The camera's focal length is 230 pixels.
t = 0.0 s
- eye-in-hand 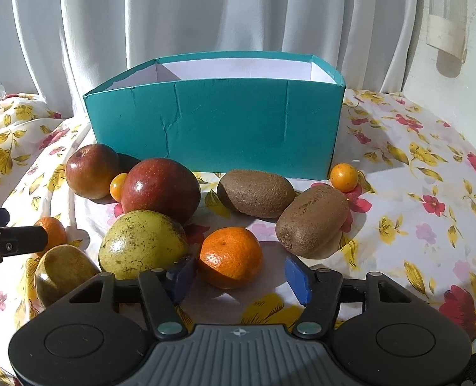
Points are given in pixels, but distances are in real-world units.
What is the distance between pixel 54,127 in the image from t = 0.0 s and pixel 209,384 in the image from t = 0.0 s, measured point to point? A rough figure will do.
63 cm
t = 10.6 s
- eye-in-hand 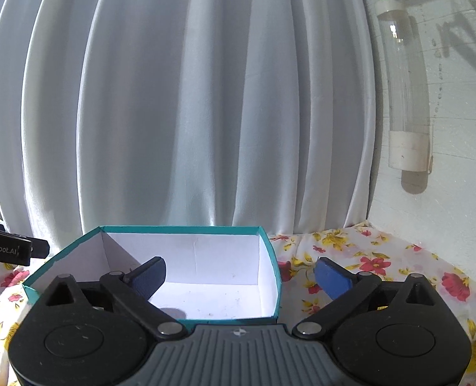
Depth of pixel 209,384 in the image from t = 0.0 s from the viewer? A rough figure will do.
4 cm
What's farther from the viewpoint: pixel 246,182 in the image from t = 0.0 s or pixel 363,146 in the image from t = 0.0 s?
pixel 363,146 in the image from t = 0.0 s
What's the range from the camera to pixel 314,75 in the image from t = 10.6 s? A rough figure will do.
45 cm
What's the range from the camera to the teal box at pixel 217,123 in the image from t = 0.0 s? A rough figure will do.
22 cm
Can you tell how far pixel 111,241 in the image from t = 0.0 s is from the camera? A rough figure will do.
13 cm
